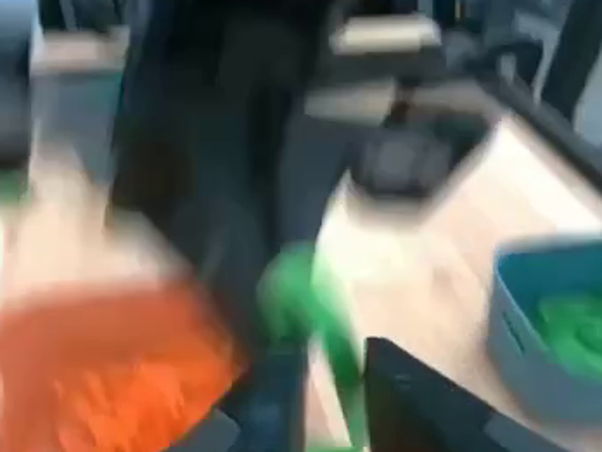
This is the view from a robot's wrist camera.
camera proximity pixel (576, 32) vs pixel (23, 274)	Pixel (23, 274).
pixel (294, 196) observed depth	152 millimeters.
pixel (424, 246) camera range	435 millimeters.
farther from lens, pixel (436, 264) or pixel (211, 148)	Pixel (436, 264).
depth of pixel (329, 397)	324 millimeters.
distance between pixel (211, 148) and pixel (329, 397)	216 millimeters.
